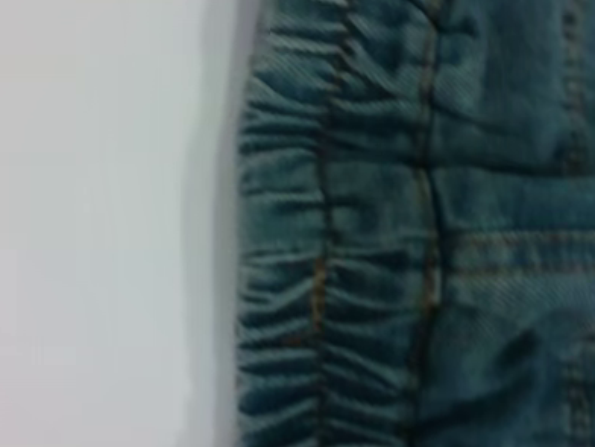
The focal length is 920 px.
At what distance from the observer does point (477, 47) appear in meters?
0.230

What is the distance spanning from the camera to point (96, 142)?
19.0 cm

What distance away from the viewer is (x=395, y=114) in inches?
8.75

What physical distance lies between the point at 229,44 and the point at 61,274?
0.064 m

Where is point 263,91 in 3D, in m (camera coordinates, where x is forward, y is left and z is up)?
(0.210, 0.008, 0.030)

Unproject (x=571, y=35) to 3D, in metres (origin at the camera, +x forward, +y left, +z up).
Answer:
(0.240, -0.069, 0.048)

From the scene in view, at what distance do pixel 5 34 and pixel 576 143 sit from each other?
0.464 ft

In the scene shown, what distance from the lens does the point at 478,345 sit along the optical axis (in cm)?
22.4

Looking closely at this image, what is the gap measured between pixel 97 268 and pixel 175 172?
0.027 m

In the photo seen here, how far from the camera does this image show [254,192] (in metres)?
0.208

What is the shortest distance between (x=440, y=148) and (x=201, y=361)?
7.8cm

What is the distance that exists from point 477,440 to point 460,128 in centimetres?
7.5

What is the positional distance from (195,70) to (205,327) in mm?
57

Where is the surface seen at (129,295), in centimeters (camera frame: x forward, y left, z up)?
(19.3, 3.5, -1.5)

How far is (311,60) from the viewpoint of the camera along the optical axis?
0.704 feet

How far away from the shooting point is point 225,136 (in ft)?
0.678

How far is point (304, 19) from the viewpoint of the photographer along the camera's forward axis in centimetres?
21.5

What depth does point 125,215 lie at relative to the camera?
0.632 feet
